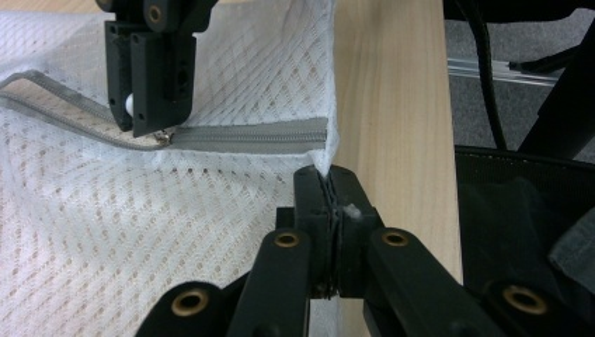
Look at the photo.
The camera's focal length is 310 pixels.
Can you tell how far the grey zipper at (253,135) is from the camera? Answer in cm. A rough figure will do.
Approximately 13 cm.

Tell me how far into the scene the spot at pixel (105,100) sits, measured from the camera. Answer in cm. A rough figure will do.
Somewhere near 15 cm.

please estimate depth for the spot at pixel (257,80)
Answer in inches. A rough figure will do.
Roughly 6 in.

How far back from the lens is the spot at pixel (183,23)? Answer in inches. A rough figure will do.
4 in, roughly.

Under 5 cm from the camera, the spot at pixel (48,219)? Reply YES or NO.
NO

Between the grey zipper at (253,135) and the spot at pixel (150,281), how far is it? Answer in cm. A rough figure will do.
It comes to 7 cm.

